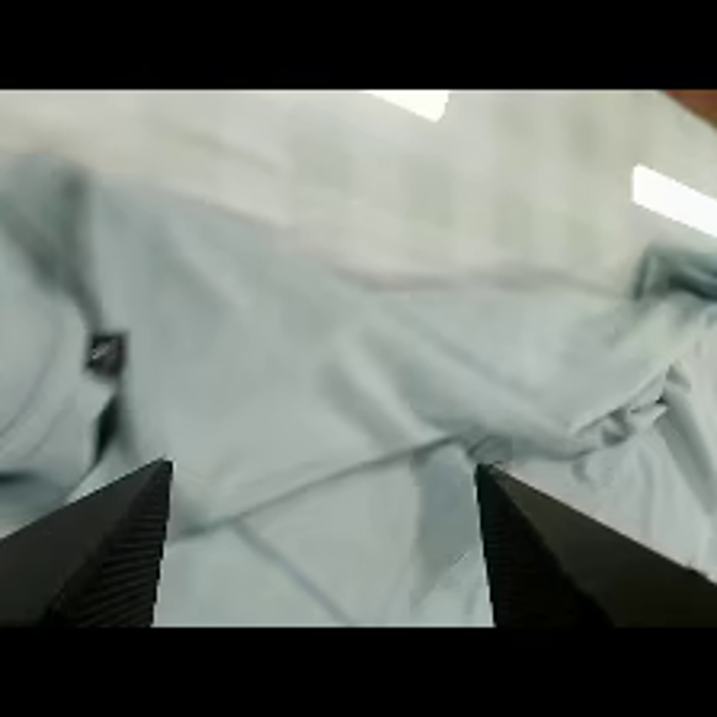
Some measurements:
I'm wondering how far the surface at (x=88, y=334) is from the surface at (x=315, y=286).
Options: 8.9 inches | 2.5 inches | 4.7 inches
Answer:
4.7 inches
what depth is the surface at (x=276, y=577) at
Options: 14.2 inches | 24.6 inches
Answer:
14.2 inches
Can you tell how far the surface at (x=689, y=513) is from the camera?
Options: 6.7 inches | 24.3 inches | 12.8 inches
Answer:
24.3 inches
